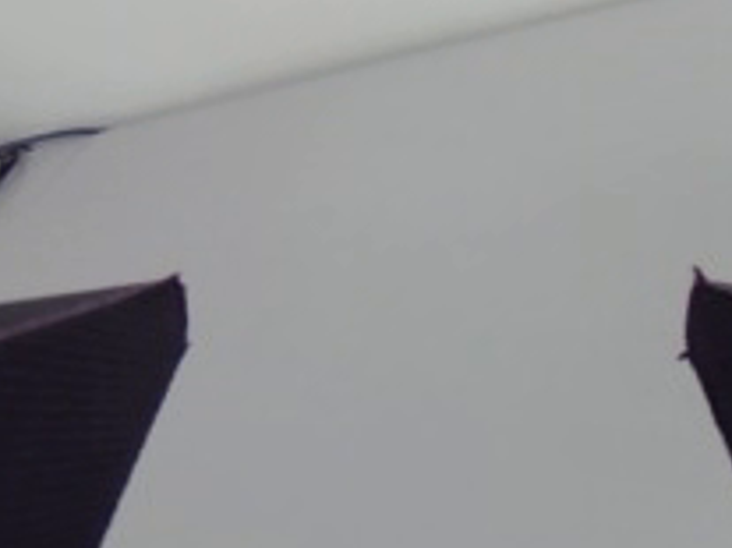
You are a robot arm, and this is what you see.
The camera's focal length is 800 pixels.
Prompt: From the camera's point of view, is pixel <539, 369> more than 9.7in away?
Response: Yep

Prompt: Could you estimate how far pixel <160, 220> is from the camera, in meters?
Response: Approximately 0.581m

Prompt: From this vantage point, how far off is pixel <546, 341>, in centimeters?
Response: Approximately 39.7cm

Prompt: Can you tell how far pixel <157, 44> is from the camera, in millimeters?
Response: Approximately 669mm

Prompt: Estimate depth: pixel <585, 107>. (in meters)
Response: Approximately 0.534m

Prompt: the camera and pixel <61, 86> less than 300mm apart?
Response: Nope

